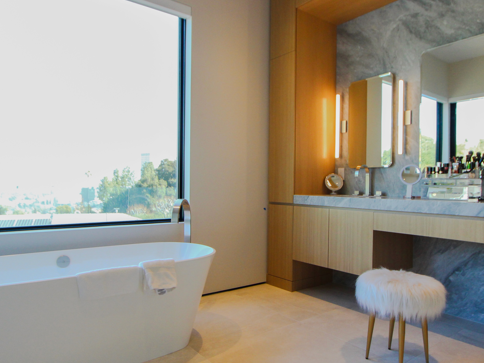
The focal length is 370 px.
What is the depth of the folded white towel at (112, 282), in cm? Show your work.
Opposite edges: (77, 286), (140, 276)
Physical size: about 32.2 cm
Size in pixels = sqrt((140 - 77)^2 + (286 - 276)^2) = 64 px
Distance = focal length * physical size / size in pixels = 370 * 32.2 / 64 = 186.2 cm
